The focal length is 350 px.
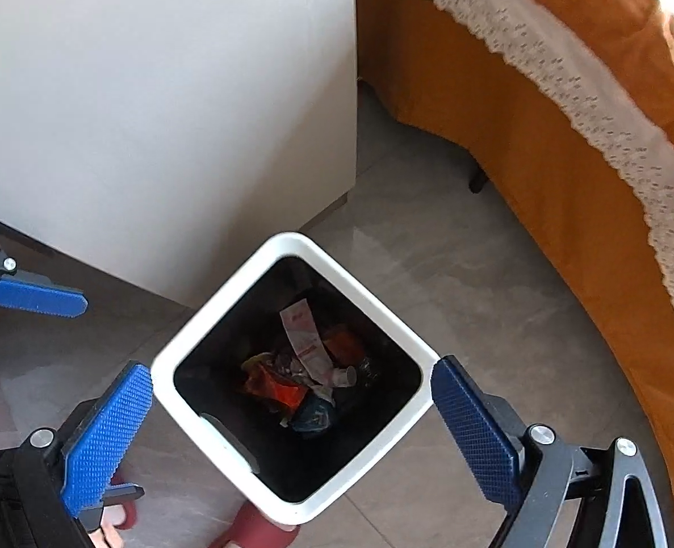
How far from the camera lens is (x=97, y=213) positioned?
0.227 metres

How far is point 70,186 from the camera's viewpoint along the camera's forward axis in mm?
187

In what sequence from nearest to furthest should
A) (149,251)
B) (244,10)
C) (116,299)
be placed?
(244,10)
(149,251)
(116,299)

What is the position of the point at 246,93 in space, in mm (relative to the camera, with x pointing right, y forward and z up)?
(-70, 249, 147)

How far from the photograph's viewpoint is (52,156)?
15.8cm

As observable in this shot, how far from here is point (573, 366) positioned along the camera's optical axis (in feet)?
1.834

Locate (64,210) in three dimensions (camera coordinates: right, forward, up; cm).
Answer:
(-20.0, 19.7, 4.8)

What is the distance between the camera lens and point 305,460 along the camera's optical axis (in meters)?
0.398

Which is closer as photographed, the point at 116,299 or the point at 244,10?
the point at 244,10

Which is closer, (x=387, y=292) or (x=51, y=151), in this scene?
(x=51, y=151)

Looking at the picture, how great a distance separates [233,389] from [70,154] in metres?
0.380

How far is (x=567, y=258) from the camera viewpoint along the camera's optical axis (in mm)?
451

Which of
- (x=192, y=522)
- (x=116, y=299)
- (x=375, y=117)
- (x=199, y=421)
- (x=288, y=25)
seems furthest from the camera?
(x=375, y=117)

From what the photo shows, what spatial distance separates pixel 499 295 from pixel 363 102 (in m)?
0.498

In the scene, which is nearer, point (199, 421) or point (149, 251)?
point (199, 421)

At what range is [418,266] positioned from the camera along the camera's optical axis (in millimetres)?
617

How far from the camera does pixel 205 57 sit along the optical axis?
191 mm

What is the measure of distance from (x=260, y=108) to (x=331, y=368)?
1.226ft

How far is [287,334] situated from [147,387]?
0.413 m

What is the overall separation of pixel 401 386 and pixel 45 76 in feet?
1.357

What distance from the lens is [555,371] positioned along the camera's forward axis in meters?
0.559

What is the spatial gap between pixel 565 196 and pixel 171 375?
1.660 ft

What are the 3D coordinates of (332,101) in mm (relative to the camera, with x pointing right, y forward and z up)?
(-1, 336, 182)
